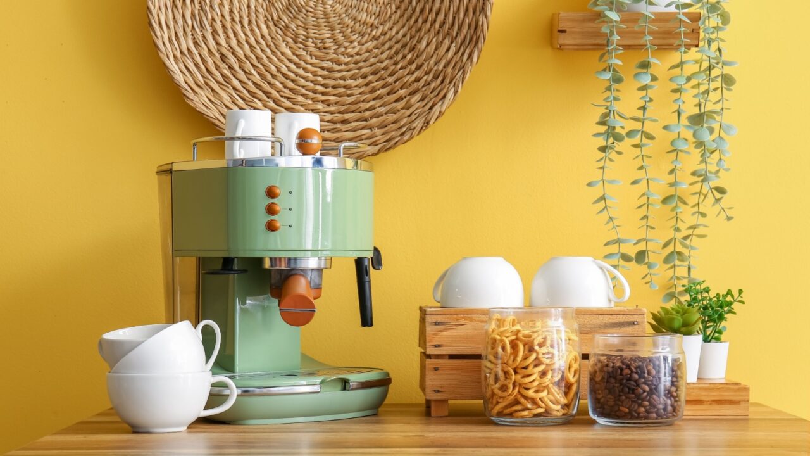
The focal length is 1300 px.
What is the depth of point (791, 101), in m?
1.736
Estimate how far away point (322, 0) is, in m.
1.727
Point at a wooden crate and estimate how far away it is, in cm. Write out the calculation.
Position in the image: (467, 346)
Edge pixels: (419, 343), (747, 387)
Apparent span = sqrt((747 - 419)^2 + (387 - 343)^2) = 331 px
Real span ≈ 38.7 cm
Depth = focal length * real span / apparent span = 1300 * 38.7 / 331 = 152.0 cm
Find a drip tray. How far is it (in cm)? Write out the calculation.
Position in the image: (302, 396)
Edge pixels: (207, 406), (388, 386)
Apparent span = sqrt((388 - 207)^2 + (406 - 386)^2) = 182 px
Real span ≈ 20.7 cm
Depth = focal length * real span / apparent span = 1300 * 20.7 / 182 = 147.9 cm
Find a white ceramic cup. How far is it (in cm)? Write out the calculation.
Position in the image: (164, 399)
Edge pixels: (110, 401), (235, 398)
Apparent span = sqrt((235 - 110)^2 + (401 - 398)^2) = 125 px
Real span ≈ 13.5 cm
Depth = focal length * real span / apparent span = 1300 * 13.5 / 125 = 140.4 cm
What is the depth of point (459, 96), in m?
1.748
